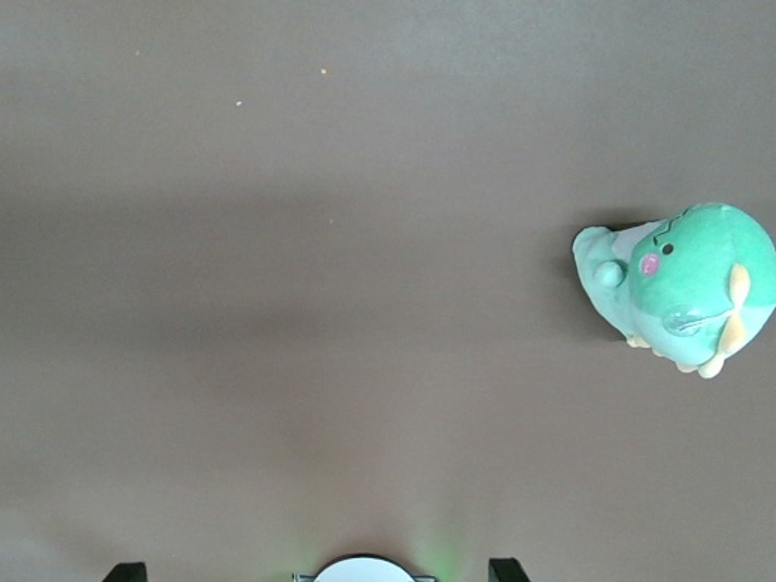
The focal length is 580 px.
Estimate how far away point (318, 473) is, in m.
0.699
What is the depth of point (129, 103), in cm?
53.5
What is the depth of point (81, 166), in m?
0.560
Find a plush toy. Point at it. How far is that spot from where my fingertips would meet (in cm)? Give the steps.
Where the fingertips would meet: at (319, 570), depth ~ 16.4 cm
Plush toy: at (687, 284), depth ~ 41.8 cm
Ahead = object depth - fingertip depth = 41.8 - 16.4 = 25.4 cm
Right of the fingertips ~ 25.1 cm
Down from the fingertips ~ -11.5 cm
Total distance = sqrt(ahead**2 + right**2 + down**2) = sqrt(25.4**2 + 25.1**2 + (-11.5)**2) = 37.5 cm
